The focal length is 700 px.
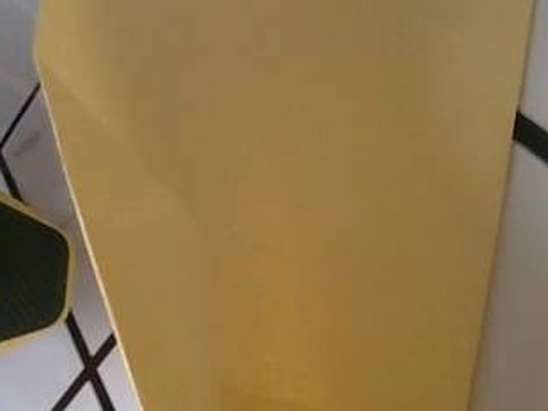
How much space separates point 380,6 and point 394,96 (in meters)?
0.020

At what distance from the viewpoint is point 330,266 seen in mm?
126

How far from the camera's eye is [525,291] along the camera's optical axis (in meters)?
0.106

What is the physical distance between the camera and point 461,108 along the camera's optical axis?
124 mm

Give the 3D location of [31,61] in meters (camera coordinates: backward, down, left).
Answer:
(-0.234, -0.048, 0.081)

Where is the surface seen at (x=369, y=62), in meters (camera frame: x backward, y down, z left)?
(-0.138, -0.026, -0.018)

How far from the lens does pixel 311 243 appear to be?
12.9 centimetres

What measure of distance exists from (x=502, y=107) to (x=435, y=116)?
1.2 centimetres

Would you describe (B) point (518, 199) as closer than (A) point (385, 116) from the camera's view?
Yes

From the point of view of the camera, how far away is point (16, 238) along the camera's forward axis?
111 mm

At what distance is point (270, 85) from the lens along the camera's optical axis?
0.477ft

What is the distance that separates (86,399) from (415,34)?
108mm

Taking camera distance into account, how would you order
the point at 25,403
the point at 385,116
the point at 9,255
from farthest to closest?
the point at 25,403 → the point at 385,116 → the point at 9,255

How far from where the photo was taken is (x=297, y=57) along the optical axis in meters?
0.146

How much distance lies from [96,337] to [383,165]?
8.3 centimetres

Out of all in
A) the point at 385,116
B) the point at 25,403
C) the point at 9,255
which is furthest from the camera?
the point at 25,403

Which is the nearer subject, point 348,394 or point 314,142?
point 348,394

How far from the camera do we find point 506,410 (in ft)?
0.334

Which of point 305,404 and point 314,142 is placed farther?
point 314,142

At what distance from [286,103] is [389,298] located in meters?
0.046

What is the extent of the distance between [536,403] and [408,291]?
2.7 cm

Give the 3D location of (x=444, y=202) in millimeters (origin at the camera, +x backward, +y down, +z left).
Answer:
(-121, 0, -28)

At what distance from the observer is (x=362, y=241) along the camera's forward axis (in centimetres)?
12.5
